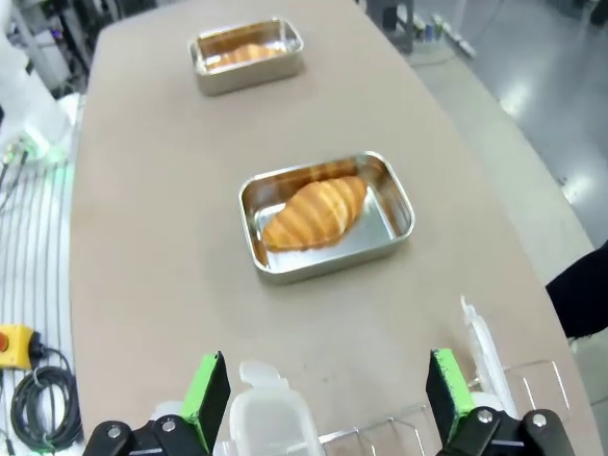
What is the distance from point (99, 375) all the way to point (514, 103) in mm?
2296

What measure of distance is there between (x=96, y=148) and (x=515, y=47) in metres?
2.727

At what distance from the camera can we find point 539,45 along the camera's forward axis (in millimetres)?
2228

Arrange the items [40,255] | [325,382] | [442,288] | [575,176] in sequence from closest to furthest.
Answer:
[325,382] → [442,288] → [40,255] → [575,176]

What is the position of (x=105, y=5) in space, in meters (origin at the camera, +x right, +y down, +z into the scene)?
(-1.388, -1.586, 2.075)

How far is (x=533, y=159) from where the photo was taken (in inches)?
66.46

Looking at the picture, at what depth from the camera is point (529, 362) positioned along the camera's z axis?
37.0 cm

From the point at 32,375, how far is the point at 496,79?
2509 millimetres

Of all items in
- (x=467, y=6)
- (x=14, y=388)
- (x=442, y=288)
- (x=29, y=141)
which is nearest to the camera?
(x=442, y=288)

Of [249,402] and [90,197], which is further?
[90,197]

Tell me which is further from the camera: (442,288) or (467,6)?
(467,6)

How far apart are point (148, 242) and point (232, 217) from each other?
0.385 ft

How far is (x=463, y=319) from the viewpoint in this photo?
40.2cm

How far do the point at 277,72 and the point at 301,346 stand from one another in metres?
0.432

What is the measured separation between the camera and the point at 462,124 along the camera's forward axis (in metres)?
1.803

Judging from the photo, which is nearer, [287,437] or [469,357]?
[287,437]

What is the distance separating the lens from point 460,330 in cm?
39.6

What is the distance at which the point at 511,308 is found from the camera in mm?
404

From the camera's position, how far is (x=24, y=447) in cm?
40.7

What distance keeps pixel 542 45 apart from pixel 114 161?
3.013 meters

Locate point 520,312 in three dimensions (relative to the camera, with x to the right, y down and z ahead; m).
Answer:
(0.265, 0.101, 0.401)

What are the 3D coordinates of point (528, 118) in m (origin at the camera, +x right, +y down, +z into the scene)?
(1.280, -0.640, 1.832)

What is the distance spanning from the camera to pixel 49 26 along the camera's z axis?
1.681 meters
